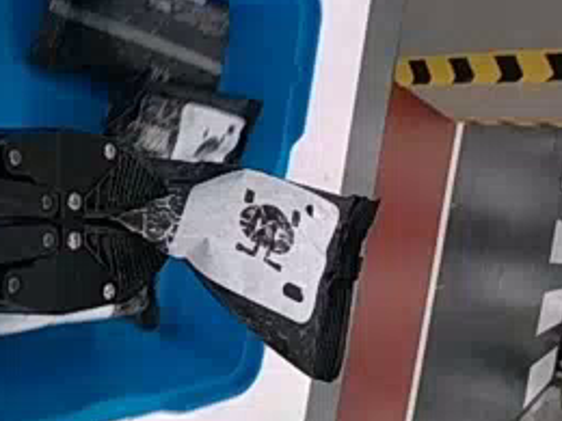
From the viewpoint of this photo, the spot at pixel x=470, y=331 is 376 cm away.
The real-world distance between the spot at pixel x=545, y=335 and the spot at pixel x=522, y=245 is approximately 262 cm.
Along the optical axis, the spot at pixel x=522, y=245 is offset behind the spot at pixel x=489, y=48 by 278 cm.
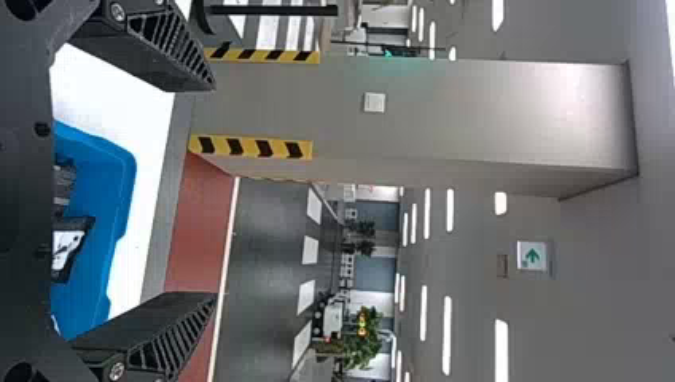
From the viewpoint of this photo, the spot at pixel x=510, y=144 is 206 cm away.
The real-world distance between the packet @ x=70, y=245 and the spot at pixel x=234, y=239 is approximately 301 cm.
Along the optical axis, the spot at pixel x=570, y=352 is offset behind the packet @ x=70, y=245 by 207 cm.
